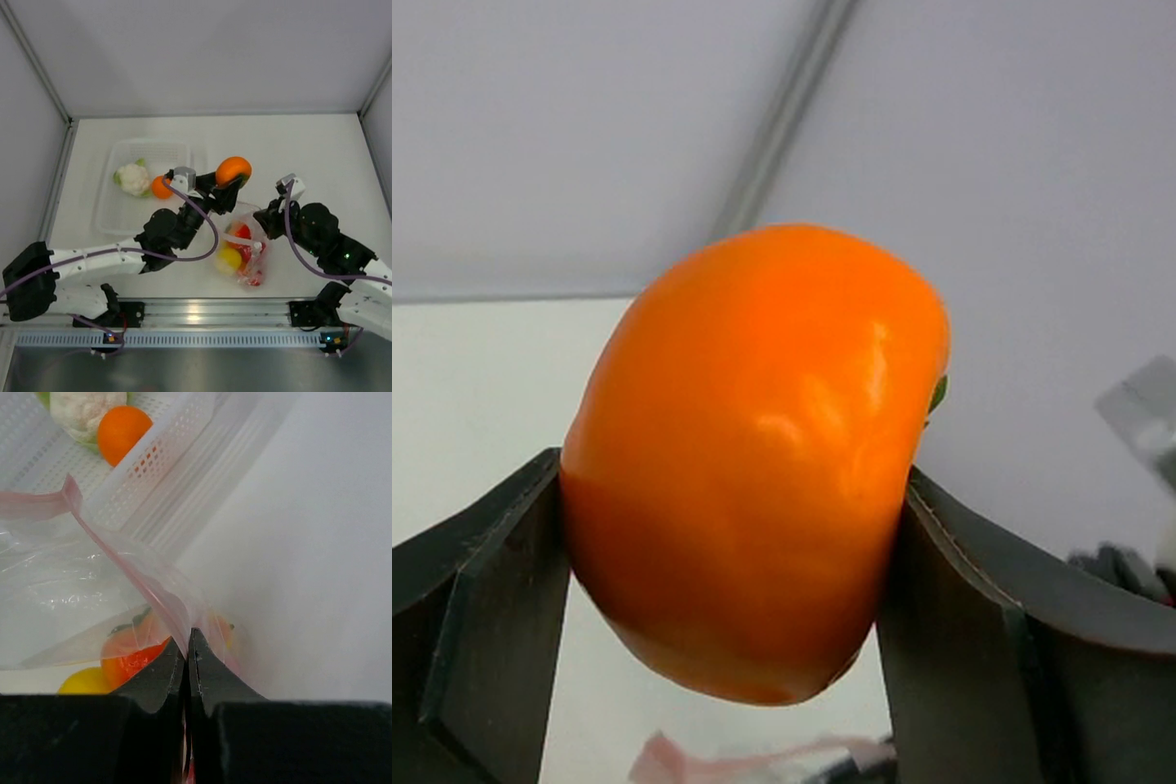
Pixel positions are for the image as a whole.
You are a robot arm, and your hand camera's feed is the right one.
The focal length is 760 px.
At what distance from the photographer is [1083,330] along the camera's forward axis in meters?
0.66

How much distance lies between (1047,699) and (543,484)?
0.08 m

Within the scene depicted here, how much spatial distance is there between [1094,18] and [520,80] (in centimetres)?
47.4

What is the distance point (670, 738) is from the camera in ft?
1.47

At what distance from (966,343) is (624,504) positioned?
25.87 inches

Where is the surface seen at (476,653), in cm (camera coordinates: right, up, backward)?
(-3.8, -3.2, -9.0)

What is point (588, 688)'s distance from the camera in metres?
0.45

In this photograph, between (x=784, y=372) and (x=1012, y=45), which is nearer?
(x=784, y=372)

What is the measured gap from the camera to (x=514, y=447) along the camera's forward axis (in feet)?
1.88

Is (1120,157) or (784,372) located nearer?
(784,372)

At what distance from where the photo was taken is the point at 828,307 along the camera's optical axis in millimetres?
115

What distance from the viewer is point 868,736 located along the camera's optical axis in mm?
520

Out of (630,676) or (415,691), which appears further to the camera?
(630,676)

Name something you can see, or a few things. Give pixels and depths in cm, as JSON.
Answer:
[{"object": "orange persimmon", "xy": [752, 429], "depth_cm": 10.6}]

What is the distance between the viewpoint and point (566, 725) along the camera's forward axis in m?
0.42

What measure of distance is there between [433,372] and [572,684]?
0.29 metres

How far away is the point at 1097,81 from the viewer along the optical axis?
0.63 meters

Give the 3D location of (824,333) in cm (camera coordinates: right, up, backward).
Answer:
(0.6, 0.9, -11.2)
